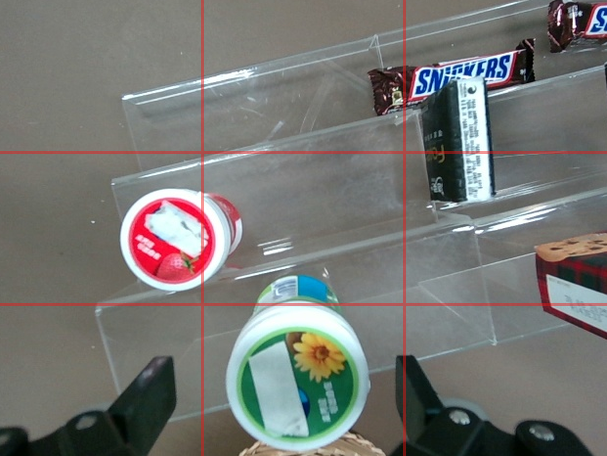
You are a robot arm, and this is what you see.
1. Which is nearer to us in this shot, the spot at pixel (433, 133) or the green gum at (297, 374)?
The green gum at (297, 374)
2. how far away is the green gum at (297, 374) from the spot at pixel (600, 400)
16.5 in
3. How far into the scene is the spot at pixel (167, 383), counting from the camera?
5.3 in
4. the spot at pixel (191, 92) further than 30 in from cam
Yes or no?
No
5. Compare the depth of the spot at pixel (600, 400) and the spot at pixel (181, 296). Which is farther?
The spot at pixel (600, 400)
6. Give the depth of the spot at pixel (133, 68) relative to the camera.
14.1 in
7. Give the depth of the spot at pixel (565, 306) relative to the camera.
7.8 in
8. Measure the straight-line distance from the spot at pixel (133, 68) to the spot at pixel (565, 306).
15.4 in
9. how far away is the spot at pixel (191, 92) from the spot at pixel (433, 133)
9.2 in
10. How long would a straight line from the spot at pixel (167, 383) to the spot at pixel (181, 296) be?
3.7 in
